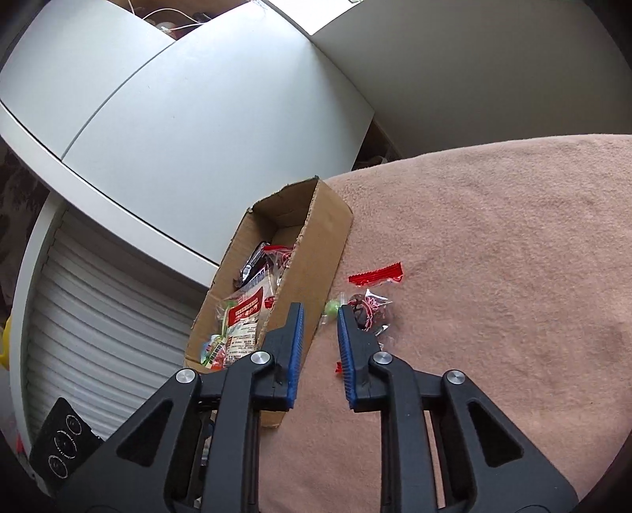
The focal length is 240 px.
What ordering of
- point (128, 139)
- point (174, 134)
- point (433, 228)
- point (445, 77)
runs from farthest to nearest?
point (445, 77)
point (174, 134)
point (128, 139)
point (433, 228)

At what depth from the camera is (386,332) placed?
6.95 inches

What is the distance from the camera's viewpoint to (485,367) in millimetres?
111

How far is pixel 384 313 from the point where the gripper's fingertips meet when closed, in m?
0.062

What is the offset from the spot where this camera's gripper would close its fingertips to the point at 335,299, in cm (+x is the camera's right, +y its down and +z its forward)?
(1.7, 1.2, 10.2)

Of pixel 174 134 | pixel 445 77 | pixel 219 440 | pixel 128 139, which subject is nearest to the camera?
pixel 219 440

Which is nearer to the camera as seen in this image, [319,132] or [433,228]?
[433,228]

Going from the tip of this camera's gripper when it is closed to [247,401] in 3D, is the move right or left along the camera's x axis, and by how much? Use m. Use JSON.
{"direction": "left", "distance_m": 0.021}

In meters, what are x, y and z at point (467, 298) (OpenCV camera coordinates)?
(0.105, 0.035, 0.144)

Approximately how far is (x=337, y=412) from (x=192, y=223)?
0.330 metres

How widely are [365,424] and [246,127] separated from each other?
47.3 centimetres

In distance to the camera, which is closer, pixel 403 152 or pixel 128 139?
pixel 128 139

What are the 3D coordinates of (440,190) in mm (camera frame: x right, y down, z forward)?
(117, -55, 205)

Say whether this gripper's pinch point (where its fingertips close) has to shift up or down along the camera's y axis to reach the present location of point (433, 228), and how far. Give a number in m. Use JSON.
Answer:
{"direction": "up", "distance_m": 0.054}

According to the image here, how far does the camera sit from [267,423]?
0.180 metres

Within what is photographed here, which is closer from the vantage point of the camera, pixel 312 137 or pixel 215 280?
pixel 215 280

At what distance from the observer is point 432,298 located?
0.540 feet

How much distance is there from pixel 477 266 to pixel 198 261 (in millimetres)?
362

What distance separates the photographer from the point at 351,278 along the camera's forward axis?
210 mm

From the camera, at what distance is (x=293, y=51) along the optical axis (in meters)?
0.458

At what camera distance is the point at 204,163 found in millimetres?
356

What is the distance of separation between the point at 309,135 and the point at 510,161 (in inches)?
16.84

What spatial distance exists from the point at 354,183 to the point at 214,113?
28.6 cm

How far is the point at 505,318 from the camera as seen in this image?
11.7 cm

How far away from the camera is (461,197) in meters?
0.184

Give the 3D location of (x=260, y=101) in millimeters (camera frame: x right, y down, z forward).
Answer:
(-114, -298, 417)

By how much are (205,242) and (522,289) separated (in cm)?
40.2
